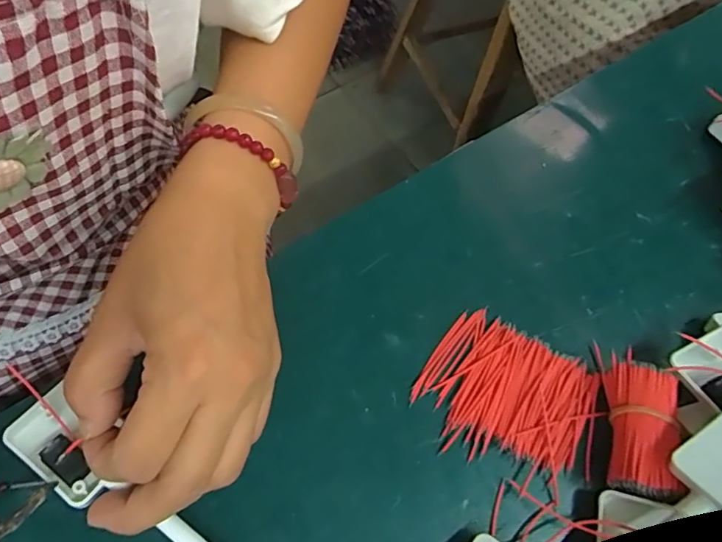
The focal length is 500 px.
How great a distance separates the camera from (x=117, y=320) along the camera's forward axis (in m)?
0.187

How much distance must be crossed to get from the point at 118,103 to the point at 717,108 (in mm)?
359

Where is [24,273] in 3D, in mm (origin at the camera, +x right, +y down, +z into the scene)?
(-182, 1, 257)

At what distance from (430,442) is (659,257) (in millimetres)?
173

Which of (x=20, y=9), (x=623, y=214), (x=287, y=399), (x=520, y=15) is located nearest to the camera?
(x=20, y=9)

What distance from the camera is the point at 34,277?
0.850ft

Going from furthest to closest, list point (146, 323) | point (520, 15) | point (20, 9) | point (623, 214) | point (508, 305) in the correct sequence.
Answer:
point (520, 15)
point (623, 214)
point (508, 305)
point (146, 323)
point (20, 9)

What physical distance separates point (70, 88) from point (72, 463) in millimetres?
151

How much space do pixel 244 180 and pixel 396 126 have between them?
1.096 meters

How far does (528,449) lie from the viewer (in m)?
0.245

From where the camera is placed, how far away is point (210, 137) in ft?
0.722

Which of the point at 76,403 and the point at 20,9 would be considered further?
the point at 76,403

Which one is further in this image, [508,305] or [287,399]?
[508,305]

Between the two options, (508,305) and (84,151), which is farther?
(508,305)

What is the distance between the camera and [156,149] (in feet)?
0.810

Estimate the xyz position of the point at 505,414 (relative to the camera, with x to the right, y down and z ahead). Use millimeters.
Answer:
(69, 70, 250)

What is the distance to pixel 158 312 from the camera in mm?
178

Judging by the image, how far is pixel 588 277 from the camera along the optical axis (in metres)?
0.292

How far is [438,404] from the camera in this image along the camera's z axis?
0.252 m

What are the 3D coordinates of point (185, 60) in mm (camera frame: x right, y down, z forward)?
(-81, -97, 226)

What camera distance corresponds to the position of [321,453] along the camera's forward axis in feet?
0.769

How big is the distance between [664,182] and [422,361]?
197 millimetres

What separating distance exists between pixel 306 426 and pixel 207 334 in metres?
0.082
